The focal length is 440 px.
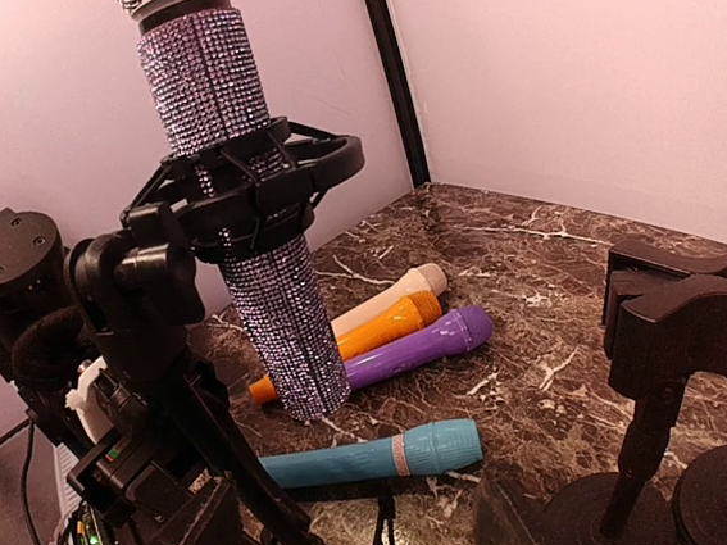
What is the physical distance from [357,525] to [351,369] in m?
0.17

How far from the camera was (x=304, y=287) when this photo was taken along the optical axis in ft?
0.54

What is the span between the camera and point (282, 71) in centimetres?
69.7

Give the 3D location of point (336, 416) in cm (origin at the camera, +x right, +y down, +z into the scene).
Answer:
(-2.7, 14.7, 43.3)

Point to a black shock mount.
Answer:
[251,177]

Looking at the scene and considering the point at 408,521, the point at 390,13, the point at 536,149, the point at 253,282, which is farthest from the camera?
the point at 390,13

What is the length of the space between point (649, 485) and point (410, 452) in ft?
0.66

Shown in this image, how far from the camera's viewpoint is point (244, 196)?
0.13 m

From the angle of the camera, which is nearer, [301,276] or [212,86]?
[212,86]

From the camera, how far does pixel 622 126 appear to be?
0.55m

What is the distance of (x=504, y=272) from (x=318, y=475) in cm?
35.8

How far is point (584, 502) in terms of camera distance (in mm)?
267

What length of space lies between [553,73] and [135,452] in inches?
27.57

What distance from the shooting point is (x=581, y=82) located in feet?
1.85

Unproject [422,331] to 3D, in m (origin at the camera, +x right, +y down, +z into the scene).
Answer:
(0.062, 0.062, 0.454)

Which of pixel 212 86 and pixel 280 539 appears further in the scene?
pixel 280 539

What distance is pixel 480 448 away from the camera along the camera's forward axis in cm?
32.2

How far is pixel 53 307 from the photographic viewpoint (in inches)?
7.16
